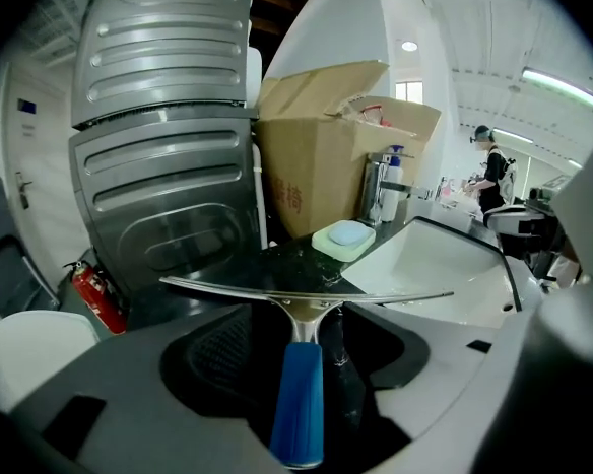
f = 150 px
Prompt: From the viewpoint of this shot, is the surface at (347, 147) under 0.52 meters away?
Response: yes

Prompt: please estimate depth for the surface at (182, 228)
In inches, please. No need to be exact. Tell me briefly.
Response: The surface at (182, 228) appears at a camera distance of 15 inches.

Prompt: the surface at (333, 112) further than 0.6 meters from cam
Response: no

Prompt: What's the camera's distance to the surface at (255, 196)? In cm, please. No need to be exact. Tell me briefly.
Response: In camera coordinates, the surface at (255, 196) has a depth of 49 centimeters.

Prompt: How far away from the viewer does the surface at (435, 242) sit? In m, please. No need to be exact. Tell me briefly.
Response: The surface at (435, 242) lies at roughly 0.36 meters from the camera.

